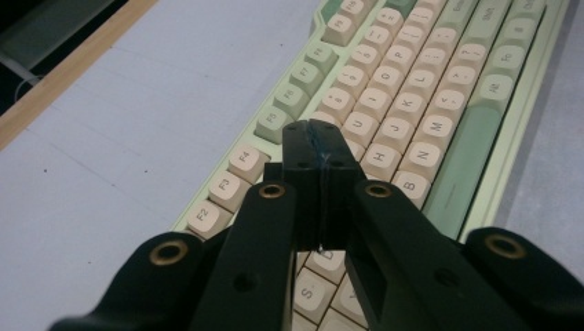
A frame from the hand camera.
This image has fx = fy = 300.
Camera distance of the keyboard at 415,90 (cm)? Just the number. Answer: 17.1
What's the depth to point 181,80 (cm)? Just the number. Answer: 27.4
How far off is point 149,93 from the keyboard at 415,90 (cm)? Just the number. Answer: 23.0
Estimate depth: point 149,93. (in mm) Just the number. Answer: 276
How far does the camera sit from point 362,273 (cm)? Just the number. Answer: 7.8
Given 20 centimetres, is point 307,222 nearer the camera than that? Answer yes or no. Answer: Yes
